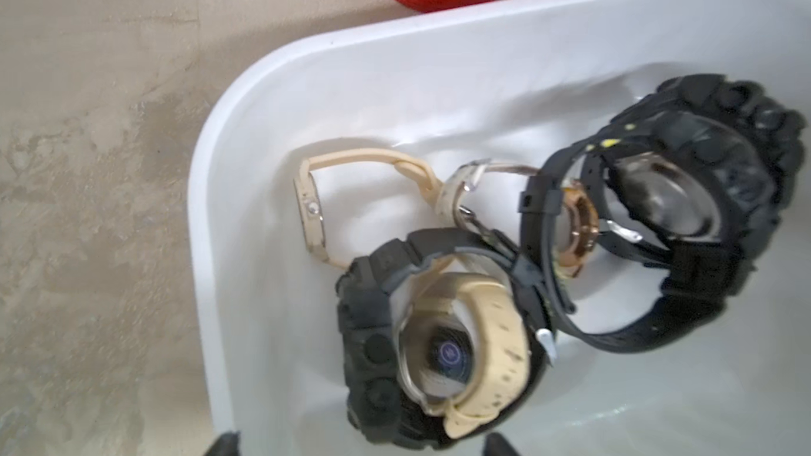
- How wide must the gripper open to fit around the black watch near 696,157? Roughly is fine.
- 71mm
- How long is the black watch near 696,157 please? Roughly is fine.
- 114mm
